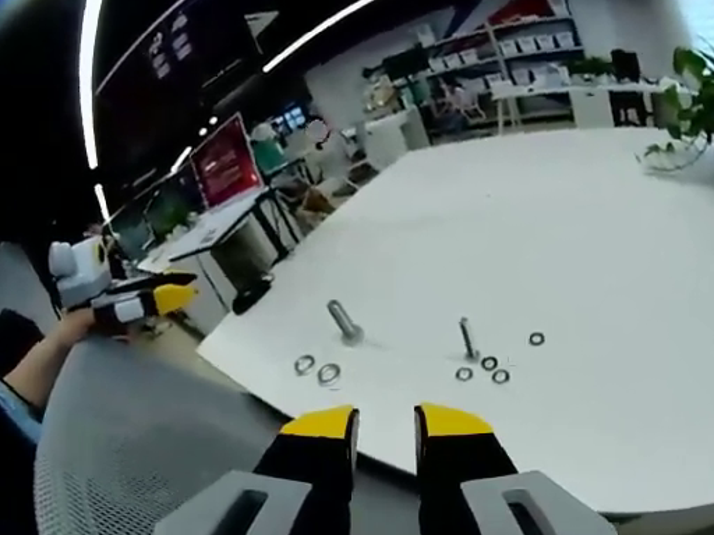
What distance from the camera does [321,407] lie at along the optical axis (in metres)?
0.34

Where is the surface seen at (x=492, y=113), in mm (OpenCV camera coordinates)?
(2049, -2388, 3736)

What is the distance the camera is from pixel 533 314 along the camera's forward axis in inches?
12.49

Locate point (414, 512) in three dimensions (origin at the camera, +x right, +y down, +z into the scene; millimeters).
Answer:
(49, 216, 190)

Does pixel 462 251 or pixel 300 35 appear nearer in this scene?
pixel 462 251

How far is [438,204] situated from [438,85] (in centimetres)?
477.1

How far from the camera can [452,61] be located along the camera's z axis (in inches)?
163.74

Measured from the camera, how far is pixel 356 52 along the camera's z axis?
15.461ft

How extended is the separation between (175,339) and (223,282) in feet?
4.54

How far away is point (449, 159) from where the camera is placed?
0.99 metres

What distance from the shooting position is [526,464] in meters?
0.18

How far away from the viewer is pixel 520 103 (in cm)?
361.1

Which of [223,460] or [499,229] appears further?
[499,229]

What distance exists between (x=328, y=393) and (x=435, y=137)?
4726mm

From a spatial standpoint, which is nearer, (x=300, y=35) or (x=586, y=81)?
(x=586, y=81)

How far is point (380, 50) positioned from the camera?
468.5 cm

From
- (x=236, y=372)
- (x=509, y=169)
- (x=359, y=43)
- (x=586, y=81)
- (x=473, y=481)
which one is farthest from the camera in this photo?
(x=359, y=43)

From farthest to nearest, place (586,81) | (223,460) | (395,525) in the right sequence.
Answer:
(586,81) > (223,460) > (395,525)

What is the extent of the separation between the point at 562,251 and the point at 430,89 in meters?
4.78

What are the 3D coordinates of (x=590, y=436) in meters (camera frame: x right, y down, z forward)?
(0.207, 0.150, 0.168)

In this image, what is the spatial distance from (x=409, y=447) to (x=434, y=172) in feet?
2.85

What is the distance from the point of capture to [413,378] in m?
0.32

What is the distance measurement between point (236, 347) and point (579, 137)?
3.986 feet
